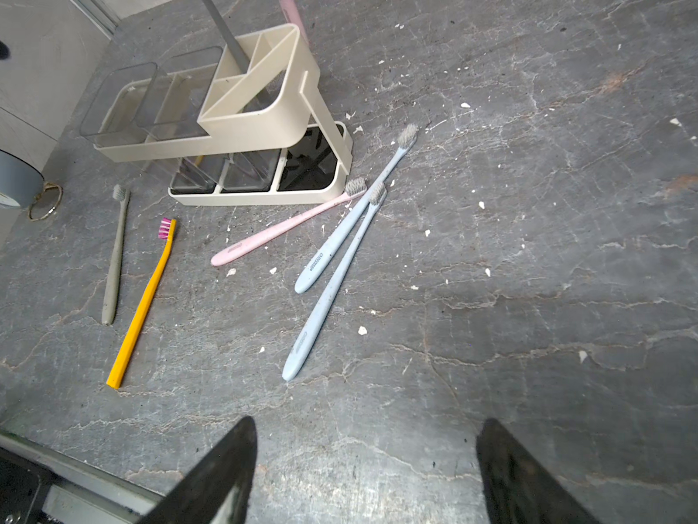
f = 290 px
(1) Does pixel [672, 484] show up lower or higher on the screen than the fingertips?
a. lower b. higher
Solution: a. lower
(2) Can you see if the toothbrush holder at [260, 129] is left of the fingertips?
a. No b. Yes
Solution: b. Yes
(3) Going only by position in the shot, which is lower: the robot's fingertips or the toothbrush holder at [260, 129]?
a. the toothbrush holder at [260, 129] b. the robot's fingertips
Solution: b. the robot's fingertips
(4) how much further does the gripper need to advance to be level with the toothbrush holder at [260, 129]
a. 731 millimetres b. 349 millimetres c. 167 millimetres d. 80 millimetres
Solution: c. 167 millimetres
